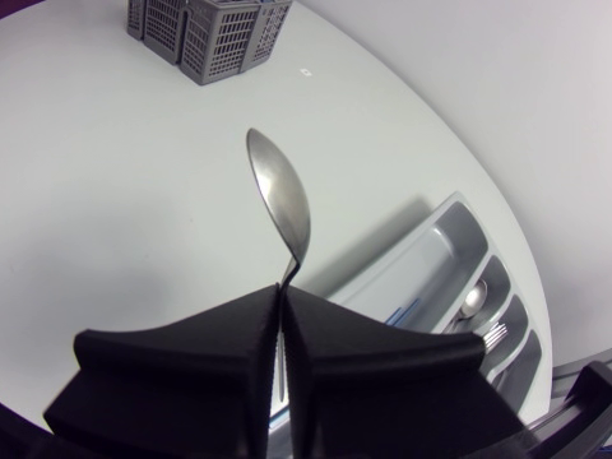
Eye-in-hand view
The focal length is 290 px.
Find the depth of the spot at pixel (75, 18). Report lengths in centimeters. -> 29.9 centimeters
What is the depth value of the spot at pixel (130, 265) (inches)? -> 8.1 inches
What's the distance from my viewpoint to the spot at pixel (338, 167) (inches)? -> 13.7 inches
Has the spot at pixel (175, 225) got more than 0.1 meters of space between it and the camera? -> yes
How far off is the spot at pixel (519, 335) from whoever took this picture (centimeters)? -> 28.8 centimeters
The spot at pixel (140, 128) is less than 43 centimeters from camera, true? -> yes
